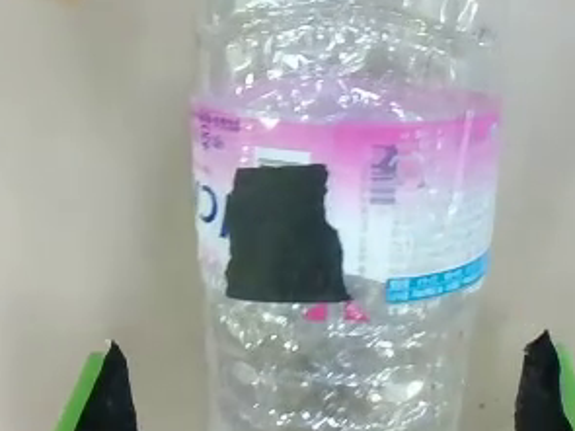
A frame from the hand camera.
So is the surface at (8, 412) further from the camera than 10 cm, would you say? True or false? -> true
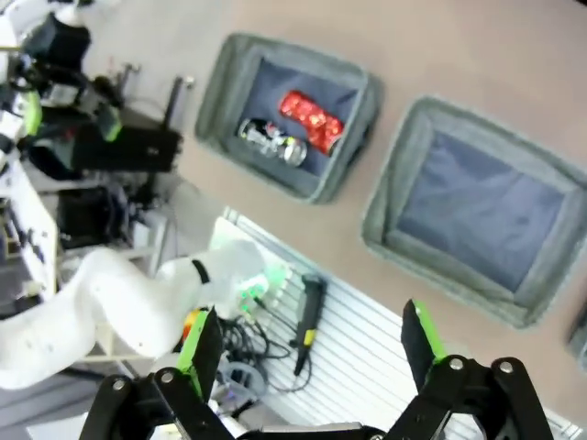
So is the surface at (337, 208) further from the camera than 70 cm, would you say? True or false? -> false
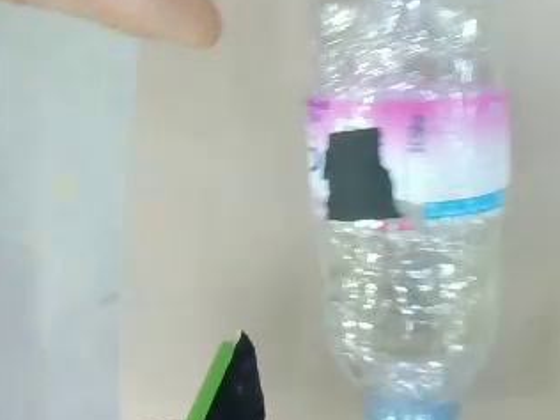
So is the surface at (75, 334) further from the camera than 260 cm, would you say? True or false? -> false
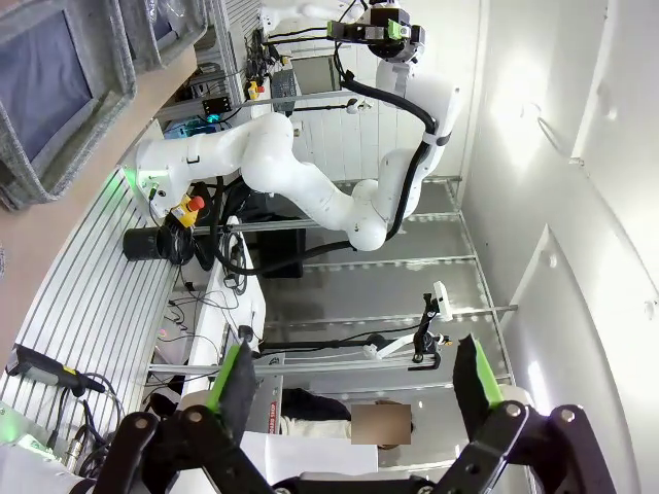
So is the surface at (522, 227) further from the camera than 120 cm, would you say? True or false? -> true
